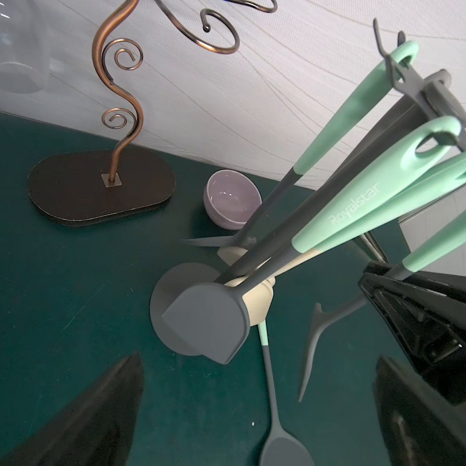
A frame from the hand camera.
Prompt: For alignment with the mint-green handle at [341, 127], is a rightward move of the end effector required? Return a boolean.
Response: True

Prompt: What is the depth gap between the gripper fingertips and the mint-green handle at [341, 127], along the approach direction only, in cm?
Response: 9.6

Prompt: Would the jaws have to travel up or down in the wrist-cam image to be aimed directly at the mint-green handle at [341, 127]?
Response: up

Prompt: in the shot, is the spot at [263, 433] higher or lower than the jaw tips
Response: Lower

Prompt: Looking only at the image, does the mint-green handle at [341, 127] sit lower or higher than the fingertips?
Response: Higher

